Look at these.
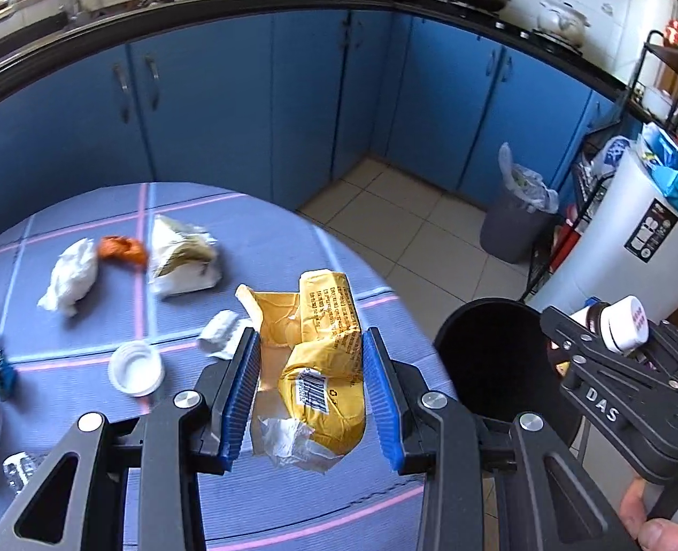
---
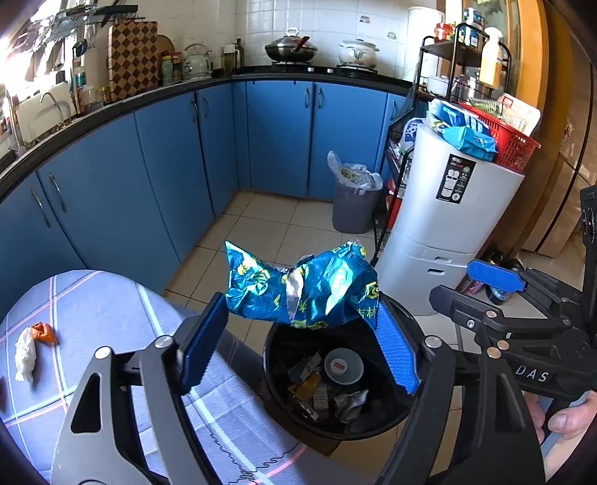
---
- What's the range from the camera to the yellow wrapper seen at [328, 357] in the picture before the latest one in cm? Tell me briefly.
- 10.9cm.
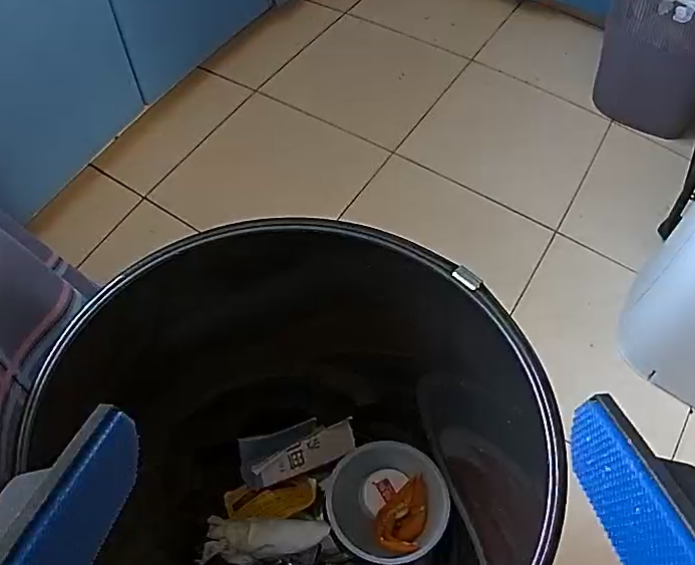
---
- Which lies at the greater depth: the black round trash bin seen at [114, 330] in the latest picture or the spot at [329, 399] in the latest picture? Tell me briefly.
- The spot at [329, 399] in the latest picture, I'd say.
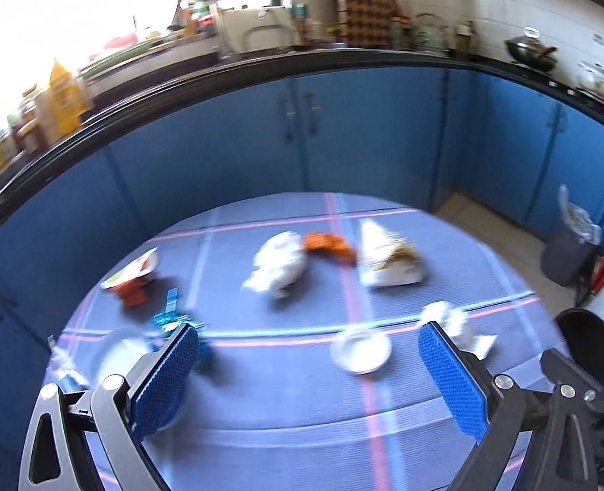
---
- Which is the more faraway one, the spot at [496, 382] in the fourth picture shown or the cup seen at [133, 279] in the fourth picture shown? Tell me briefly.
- The cup seen at [133, 279] in the fourth picture shown is farther.
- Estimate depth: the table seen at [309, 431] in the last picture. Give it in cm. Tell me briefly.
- Looks like 15.9cm.
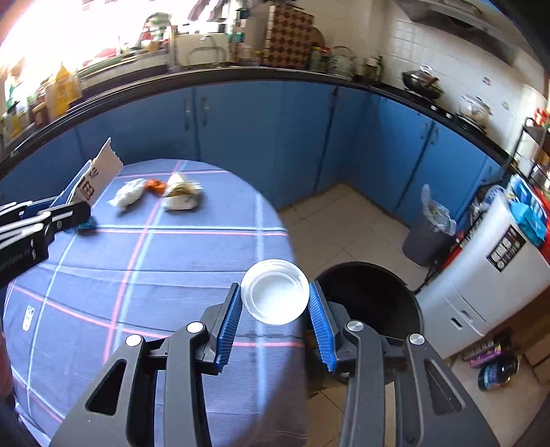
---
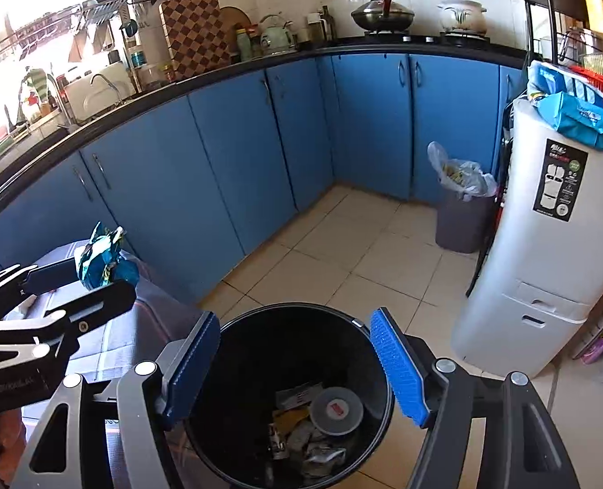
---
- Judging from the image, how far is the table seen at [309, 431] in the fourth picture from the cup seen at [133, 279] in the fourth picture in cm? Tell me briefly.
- I'd say 22.4cm.
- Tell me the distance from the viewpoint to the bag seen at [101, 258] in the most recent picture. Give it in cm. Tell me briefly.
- About 11.9cm from the camera.
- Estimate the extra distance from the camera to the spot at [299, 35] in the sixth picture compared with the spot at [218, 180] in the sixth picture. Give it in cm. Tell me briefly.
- The spot at [299, 35] in the sixth picture is 34.1cm farther back.
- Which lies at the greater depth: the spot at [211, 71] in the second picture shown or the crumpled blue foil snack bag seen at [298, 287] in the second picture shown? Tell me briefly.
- That's the spot at [211, 71] in the second picture shown.
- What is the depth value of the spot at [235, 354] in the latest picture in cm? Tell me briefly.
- Approximately 33.5cm.
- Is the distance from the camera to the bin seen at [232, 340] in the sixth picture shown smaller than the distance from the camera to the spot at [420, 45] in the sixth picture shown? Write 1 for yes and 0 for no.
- 1
